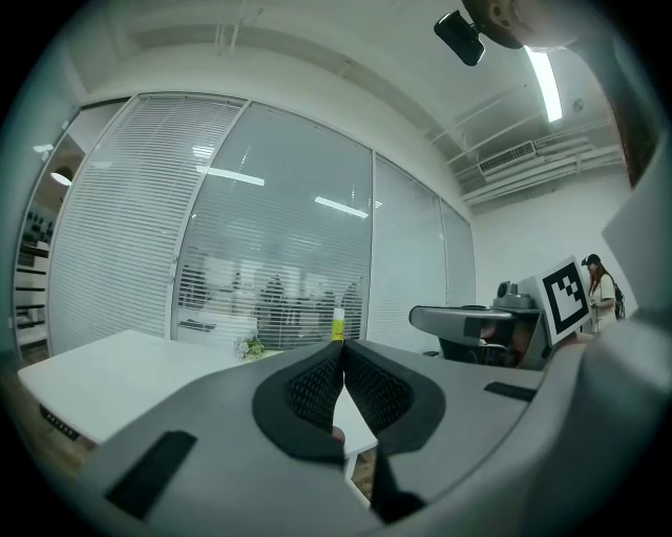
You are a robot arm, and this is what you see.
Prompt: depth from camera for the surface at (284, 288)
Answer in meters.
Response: about 0.773 m

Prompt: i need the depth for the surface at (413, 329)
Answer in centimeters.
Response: about 119.3 cm

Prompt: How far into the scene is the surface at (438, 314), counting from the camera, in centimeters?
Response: about 13.9 cm

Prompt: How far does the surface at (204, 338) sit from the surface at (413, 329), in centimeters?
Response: about 140.3 cm

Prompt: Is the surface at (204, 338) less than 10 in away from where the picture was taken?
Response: nope

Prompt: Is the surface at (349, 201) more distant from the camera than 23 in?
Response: yep

